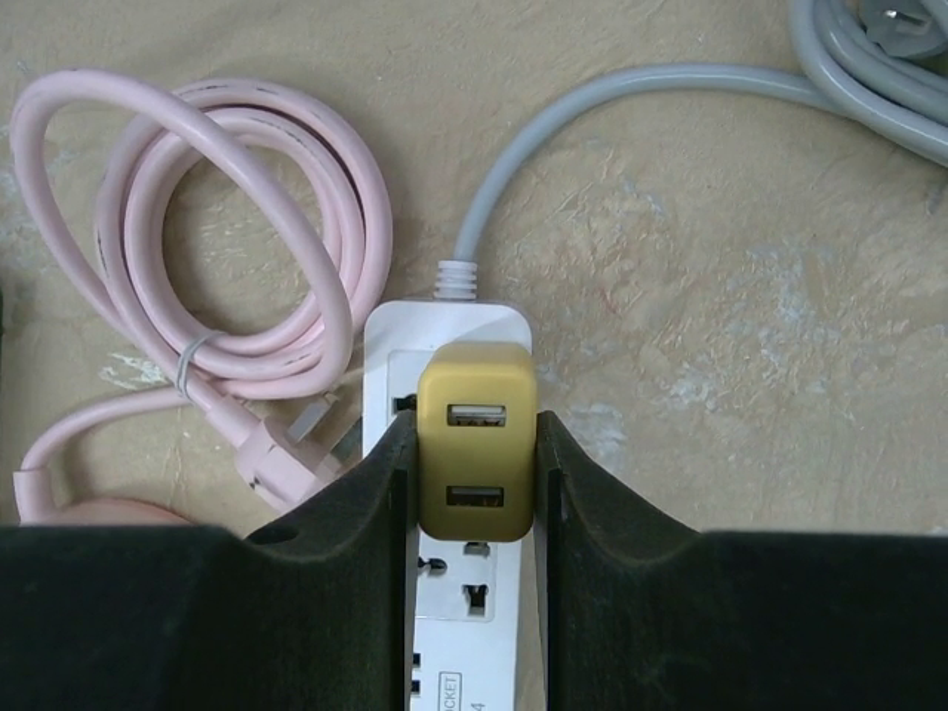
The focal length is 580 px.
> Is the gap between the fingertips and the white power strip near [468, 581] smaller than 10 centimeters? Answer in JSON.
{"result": true}
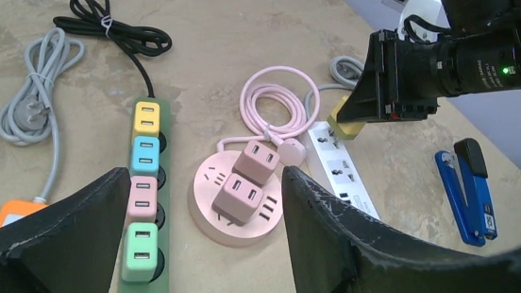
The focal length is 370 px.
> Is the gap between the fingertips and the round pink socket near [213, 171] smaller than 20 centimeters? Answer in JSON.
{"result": false}
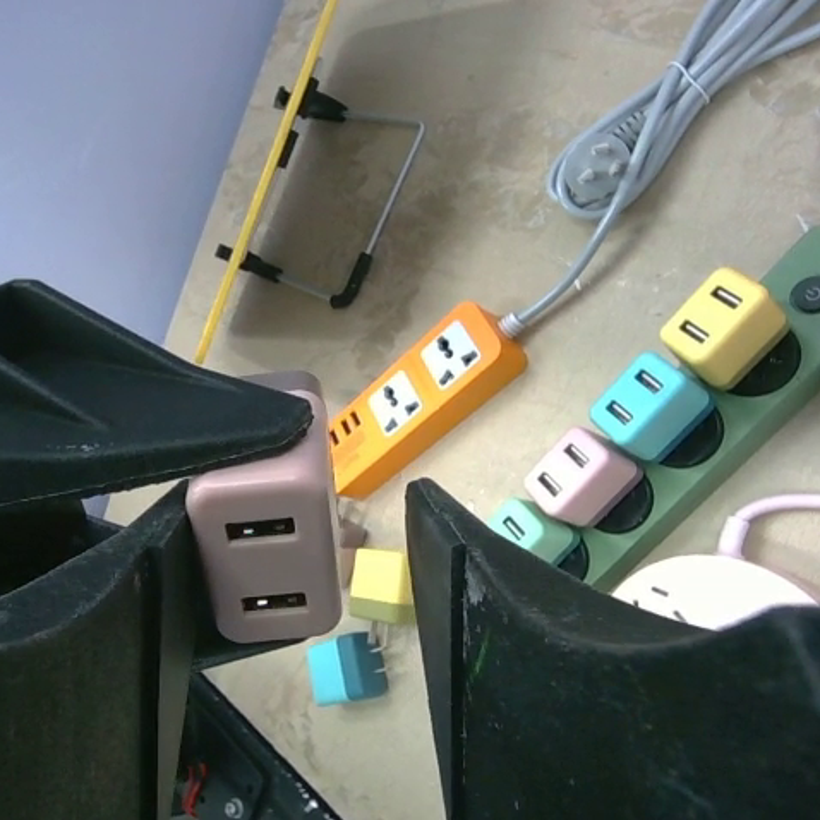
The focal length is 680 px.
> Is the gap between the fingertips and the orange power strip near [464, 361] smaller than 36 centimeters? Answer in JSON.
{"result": true}
